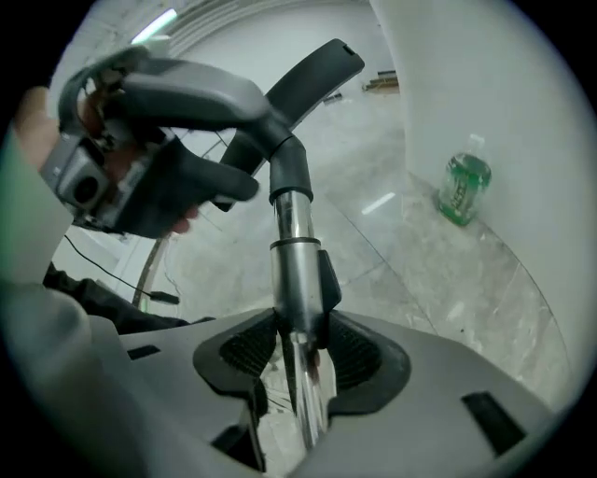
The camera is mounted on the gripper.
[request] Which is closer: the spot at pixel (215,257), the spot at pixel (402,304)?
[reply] the spot at pixel (402,304)
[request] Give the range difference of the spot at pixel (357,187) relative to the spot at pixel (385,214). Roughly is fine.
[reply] 4 in
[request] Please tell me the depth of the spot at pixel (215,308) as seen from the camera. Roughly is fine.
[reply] 17 in
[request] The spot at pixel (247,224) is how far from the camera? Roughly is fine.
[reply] 25 in
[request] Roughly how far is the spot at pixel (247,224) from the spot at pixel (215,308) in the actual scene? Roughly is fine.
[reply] 15 in
